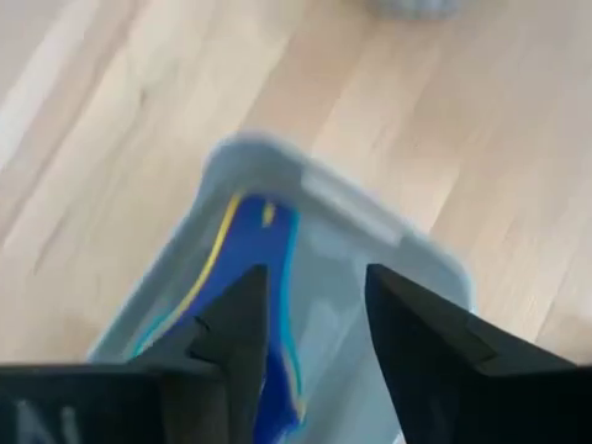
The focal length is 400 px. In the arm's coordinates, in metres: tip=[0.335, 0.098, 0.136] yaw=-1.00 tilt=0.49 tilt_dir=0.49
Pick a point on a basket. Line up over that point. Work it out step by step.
Basket: pixel (320, 185)
Going straight down, the gripper lands at: (292, 283)
Gap right in the image ≈ 0.009 m
Gap up in the image ≈ 0.048 m
Image right, in the arm's axes = (cos(yaw), sin(yaw)) = (cos(-1.00), sin(-1.00)) = (0.540, -0.841)
Image up, in the arm's axes = (-sin(yaw), cos(yaw)) = (0.841, 0.540)
Move = gap right · image right + gap up · image up = 0.009 · (0.540, -0.841) + 0.048 · (0.841, 0.540) = (0.045, 0.018) m
Target = tip + move = (0.335, 0.098) + (0.045, 0.018) = (0.380, 0.116) m
Distance to move = √(0.045² + 0.018²) = 0.048 m
Lined up already (within 0.02 m)? 0.048 ≥ 0.02, so no
